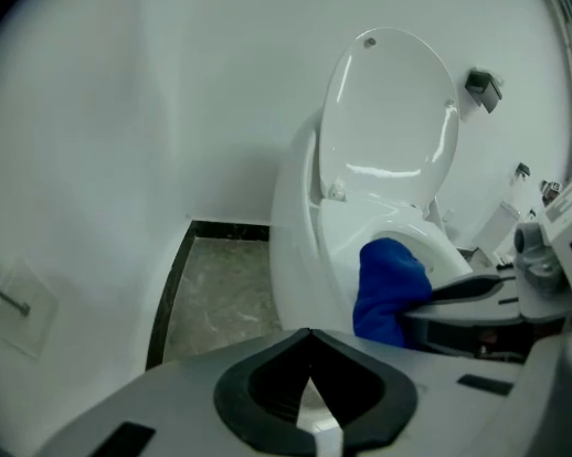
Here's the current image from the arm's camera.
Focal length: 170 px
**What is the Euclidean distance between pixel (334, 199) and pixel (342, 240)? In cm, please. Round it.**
11 cm

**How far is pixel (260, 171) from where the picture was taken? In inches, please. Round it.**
25 in

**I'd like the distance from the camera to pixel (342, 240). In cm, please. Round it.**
22 cm

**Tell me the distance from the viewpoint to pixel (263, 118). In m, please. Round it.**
0.53 m

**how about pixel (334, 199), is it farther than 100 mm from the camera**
yes

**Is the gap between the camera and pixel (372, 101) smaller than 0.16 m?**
no

